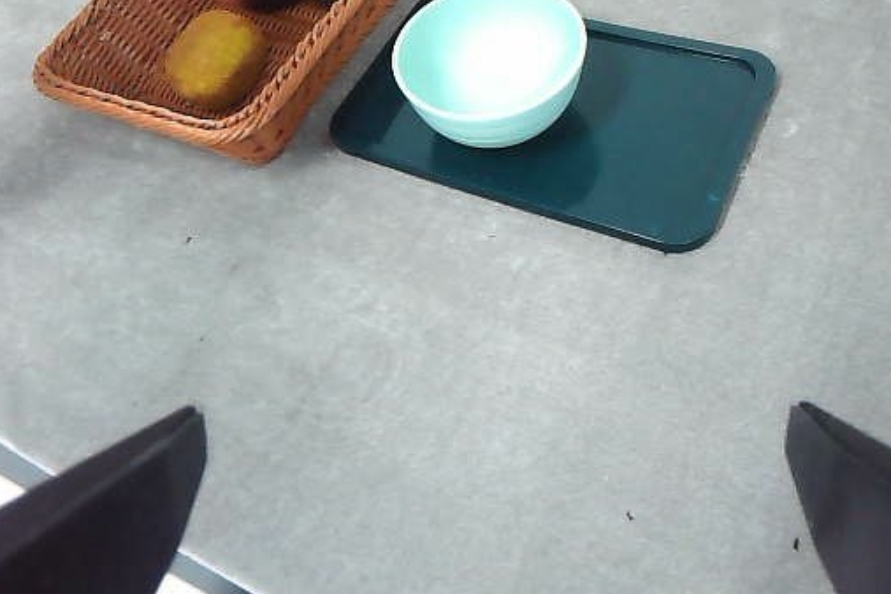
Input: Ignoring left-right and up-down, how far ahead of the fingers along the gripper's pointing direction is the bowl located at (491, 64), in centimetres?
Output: 43.0 centimetres
